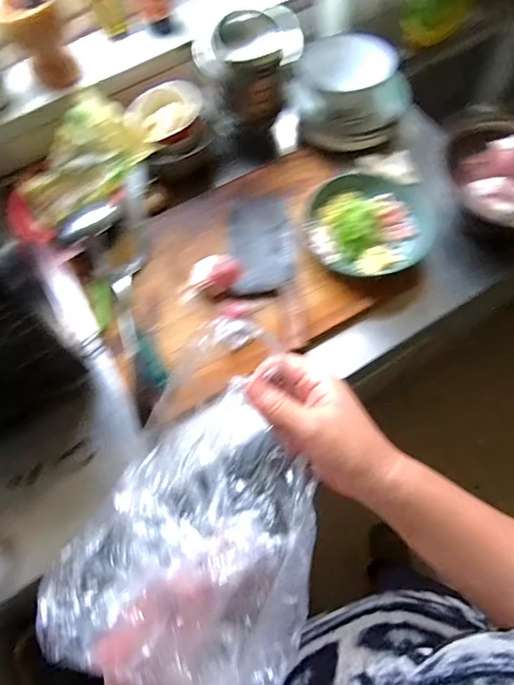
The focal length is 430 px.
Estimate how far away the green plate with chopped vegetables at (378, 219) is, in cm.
68.3
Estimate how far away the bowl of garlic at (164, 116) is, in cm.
72.0
